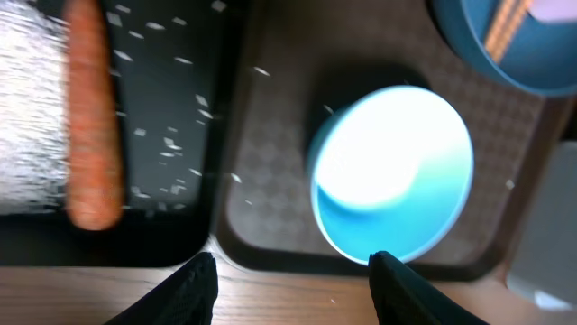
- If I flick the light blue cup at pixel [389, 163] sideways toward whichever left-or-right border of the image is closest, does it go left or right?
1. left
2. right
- 2
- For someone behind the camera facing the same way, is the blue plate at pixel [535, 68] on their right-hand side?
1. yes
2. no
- 1
